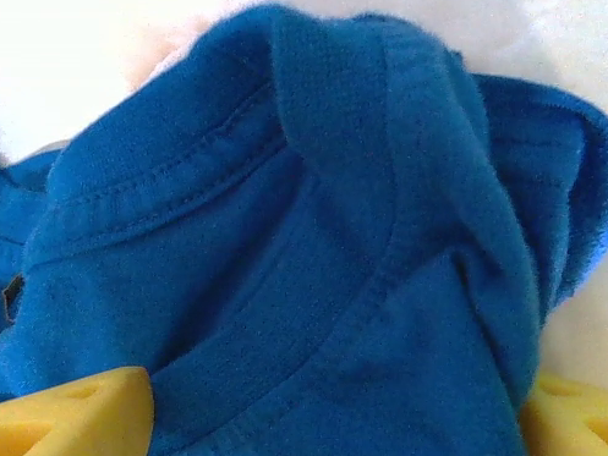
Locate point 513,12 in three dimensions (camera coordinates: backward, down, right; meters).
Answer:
(-0.088, -0.041, 0.040)

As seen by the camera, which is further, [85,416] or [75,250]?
[75,250]

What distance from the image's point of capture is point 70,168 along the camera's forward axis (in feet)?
0.318

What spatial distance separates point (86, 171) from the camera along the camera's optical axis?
0.313ft

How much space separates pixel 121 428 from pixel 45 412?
0.043 feet

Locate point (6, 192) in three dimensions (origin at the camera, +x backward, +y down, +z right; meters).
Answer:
(-0.153, -0.011, -0.094)

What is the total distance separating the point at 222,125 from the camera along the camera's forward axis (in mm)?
92

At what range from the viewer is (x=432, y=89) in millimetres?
75

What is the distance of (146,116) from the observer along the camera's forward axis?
9.4 cm

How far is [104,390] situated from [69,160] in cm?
4.6

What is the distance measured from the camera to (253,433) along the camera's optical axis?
0.084 metres

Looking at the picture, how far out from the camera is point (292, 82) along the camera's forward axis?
0.260 ft

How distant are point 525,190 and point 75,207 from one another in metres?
0.084

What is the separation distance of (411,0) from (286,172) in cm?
4.5

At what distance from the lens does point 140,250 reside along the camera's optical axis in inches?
3.61

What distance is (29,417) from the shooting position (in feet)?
0.236

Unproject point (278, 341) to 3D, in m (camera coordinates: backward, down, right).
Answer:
(-0.085, 0.020, -0.004)

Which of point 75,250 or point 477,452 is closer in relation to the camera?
point 477,452
